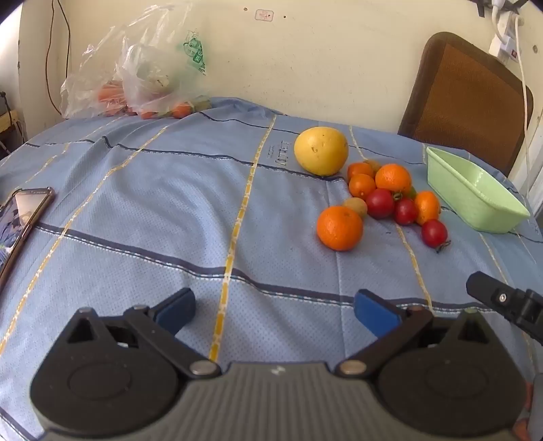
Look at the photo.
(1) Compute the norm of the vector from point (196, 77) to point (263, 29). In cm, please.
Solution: 16 cm
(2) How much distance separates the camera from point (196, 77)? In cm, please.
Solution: 40 cm
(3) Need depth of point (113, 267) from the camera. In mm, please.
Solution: 150 mm
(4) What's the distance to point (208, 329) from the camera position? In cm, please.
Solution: 14 cm
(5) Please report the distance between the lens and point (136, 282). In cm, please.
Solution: 15 cm
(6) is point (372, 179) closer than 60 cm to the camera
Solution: Yep
